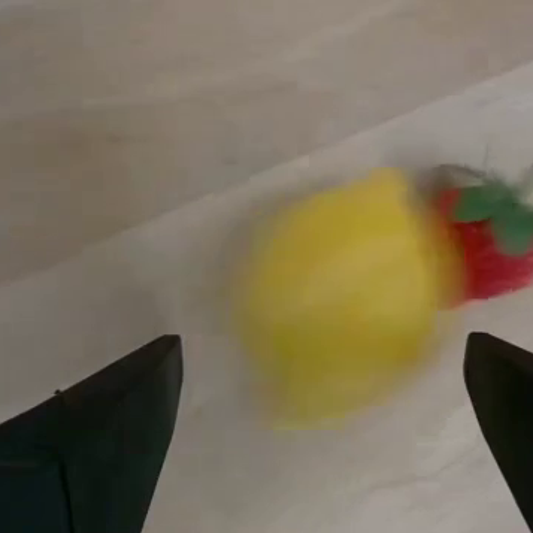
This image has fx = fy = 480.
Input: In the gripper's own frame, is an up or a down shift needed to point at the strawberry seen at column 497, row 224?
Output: Up.
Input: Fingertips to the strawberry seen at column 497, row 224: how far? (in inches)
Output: About 2.5 in.
